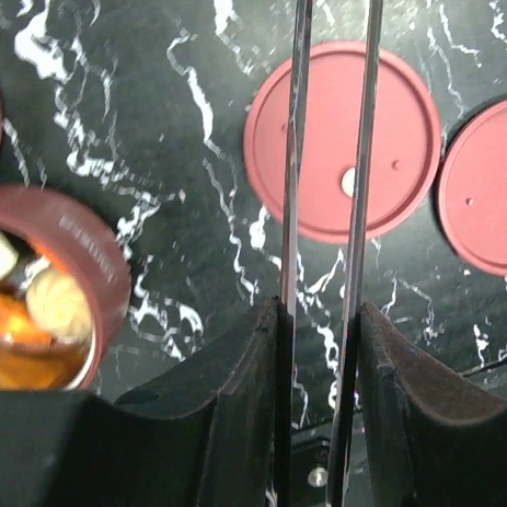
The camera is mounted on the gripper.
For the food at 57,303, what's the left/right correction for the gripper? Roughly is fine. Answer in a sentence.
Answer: With respect to the gripper tips, the lateral displacement of the food at 57,303 is 7 in left.
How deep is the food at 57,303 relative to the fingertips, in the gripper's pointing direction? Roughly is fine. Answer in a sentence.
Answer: Moving straight along its axis, the tool tip reaches the level of the food at 57,303 after 4 in.
